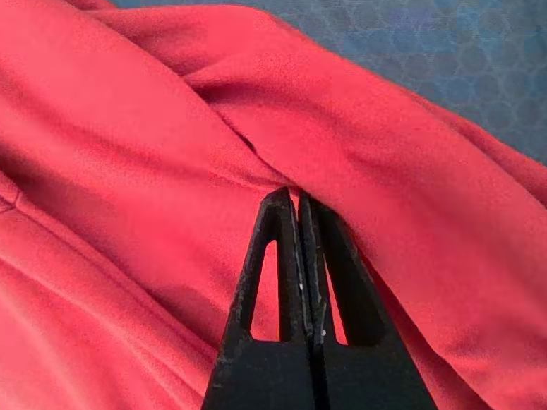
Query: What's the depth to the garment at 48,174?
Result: About 5.7 in.
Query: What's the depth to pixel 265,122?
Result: About 4.8 in.
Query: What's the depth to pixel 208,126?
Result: About 4.9 in.
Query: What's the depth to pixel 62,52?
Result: About 5.2 in.
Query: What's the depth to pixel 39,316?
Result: About 5.9 in.
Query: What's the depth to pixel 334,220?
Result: About 4.4 in.
